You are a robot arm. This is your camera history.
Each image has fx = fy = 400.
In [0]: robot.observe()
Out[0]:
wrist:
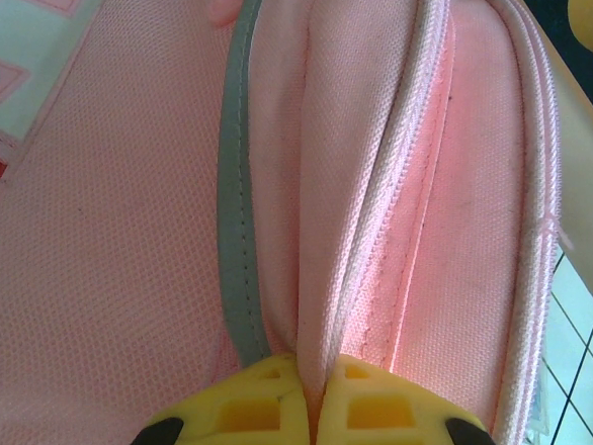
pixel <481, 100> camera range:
5 inches
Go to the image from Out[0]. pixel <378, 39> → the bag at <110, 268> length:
4 inches
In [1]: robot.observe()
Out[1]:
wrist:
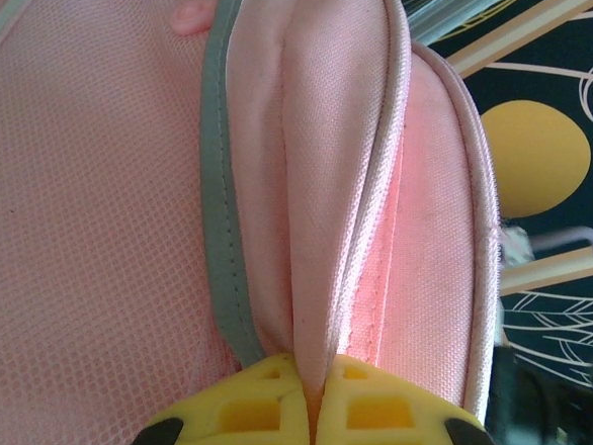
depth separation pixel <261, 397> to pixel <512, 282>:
22 inches
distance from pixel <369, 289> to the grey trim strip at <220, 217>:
2 inches
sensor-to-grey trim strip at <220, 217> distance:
4 inches
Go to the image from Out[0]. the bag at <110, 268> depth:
4 inches
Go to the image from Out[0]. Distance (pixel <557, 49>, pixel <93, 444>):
27 inches
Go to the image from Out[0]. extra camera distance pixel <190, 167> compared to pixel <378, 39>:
1 inch
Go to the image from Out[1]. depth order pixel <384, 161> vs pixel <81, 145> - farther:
pixel <81, 145>
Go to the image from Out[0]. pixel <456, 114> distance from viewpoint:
4 inches
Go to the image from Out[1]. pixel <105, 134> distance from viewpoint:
5 inches
